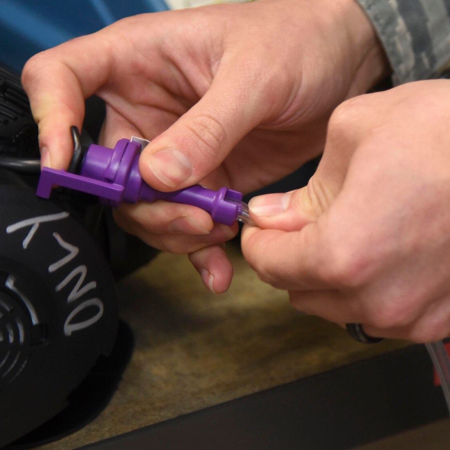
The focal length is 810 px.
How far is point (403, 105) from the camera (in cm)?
32.1
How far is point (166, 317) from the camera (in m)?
0.446
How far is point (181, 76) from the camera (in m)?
0.427
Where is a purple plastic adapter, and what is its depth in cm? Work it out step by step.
Position in the image: (130, 184)
Edge pixels: (43, 167), (247, 208)
Size in the image = √((247 - 43)² + (208 - 167)²) = 208 px
Real size ≈ 8.9 cm
Depth = focal length · real size / size in the image = 810 · 8.9 / 208 = 34.7 cm
